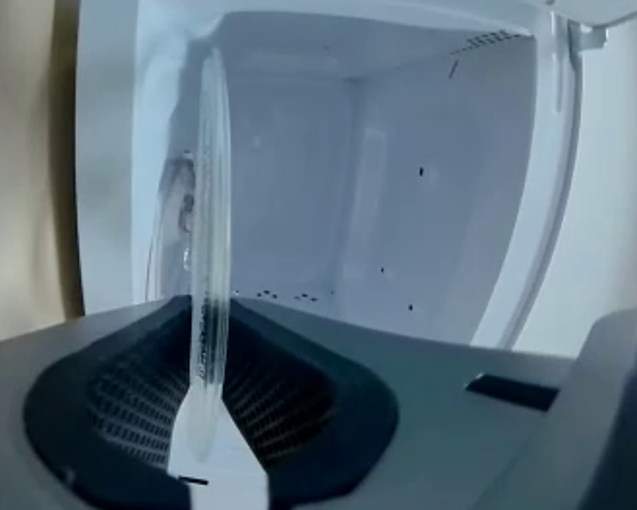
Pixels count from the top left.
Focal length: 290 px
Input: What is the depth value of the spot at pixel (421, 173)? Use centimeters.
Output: 26 cm
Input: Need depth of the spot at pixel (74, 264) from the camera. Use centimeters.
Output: 13 cm
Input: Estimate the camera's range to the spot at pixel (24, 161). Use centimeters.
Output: 7 cm
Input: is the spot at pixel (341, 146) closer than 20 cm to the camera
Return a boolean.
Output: False
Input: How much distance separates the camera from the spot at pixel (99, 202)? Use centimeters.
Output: 10 cm
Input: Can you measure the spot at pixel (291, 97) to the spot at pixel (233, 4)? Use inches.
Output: 9 in
